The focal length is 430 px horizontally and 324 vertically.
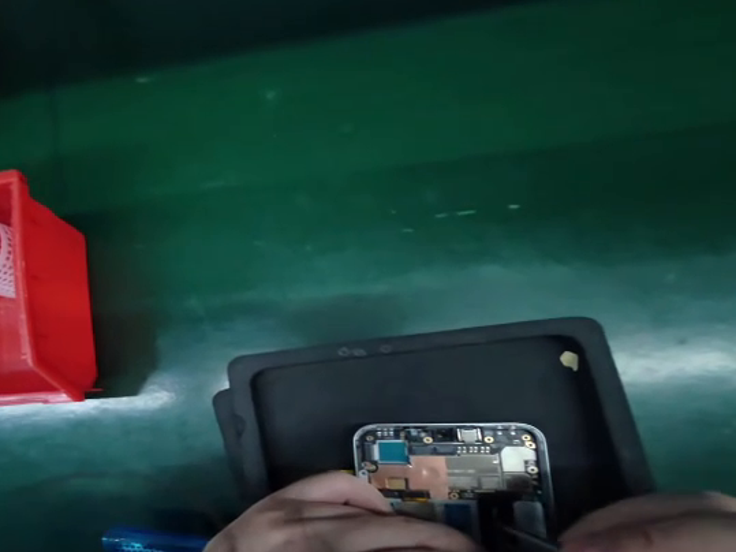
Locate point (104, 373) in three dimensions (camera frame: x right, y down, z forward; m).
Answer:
(-0.148, 0.071, 0.210)

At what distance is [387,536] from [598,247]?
210mm

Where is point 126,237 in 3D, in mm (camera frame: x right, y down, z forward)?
(-145, -34, 247)

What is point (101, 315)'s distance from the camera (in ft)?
0.74

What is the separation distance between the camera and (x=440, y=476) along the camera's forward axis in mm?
178

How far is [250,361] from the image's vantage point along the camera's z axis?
0.18 meters

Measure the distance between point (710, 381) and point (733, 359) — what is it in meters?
0.02

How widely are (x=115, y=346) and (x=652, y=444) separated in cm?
28.0

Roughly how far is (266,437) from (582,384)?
0.455 ft

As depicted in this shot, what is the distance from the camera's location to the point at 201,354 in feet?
0.72

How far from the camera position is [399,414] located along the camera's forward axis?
0.626 feet

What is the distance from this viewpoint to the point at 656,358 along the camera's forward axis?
9.68 inches

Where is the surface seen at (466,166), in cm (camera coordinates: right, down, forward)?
(4.7, -7.4, 27.7)

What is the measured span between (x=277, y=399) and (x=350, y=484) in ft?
0.19

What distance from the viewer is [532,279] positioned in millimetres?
254

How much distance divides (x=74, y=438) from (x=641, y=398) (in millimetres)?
295

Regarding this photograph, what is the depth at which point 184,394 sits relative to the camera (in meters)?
0.21

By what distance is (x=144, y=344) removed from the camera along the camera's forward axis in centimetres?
22.1
